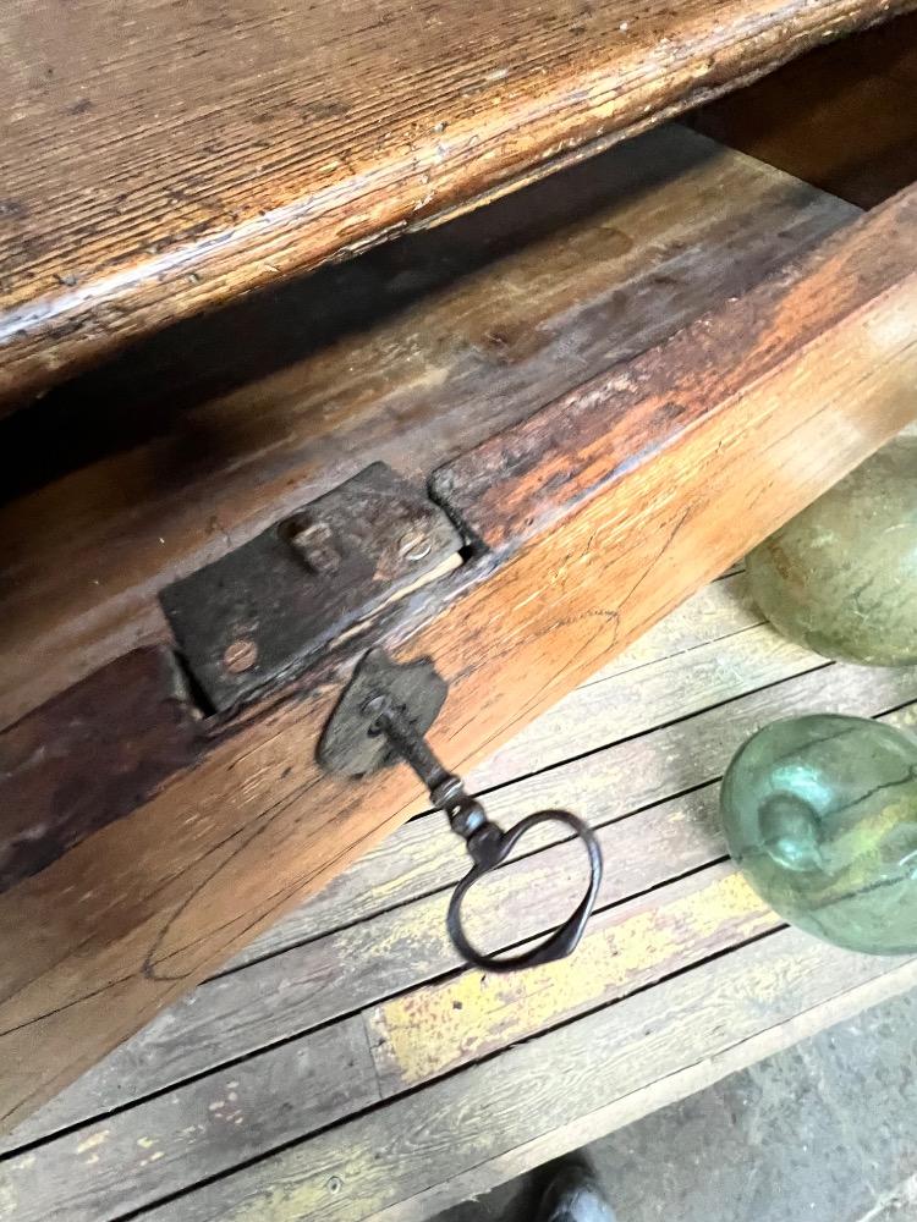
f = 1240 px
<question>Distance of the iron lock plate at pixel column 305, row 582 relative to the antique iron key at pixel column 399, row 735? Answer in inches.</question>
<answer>1.8 inches</answer>
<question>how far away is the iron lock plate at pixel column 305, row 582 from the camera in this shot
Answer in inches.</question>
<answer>10.9 inches</answer>
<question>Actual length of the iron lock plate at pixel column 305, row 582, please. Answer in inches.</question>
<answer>2.6 inches</answer>
